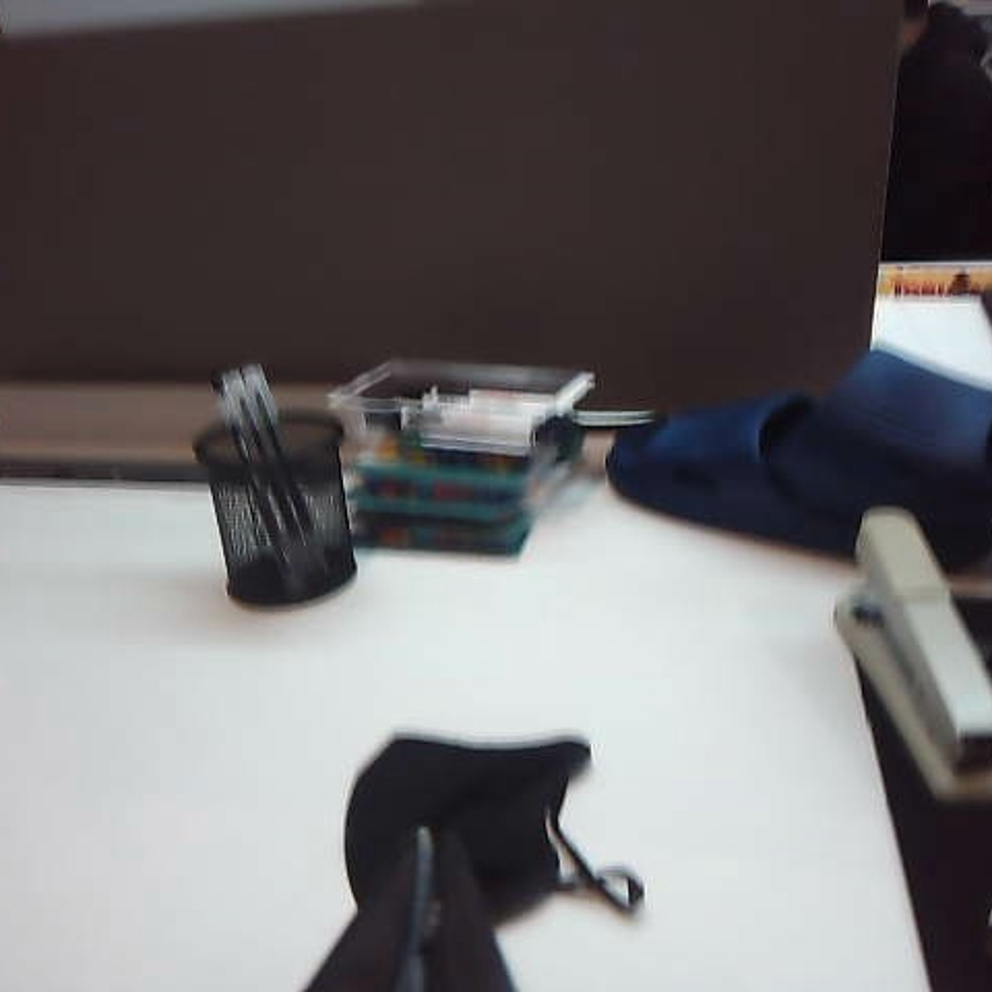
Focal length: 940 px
Input: Tell me how much farther the gripper must advance to line up with the mask at (x=488, y=794). Use millimetres. Just the number.
Output: 224
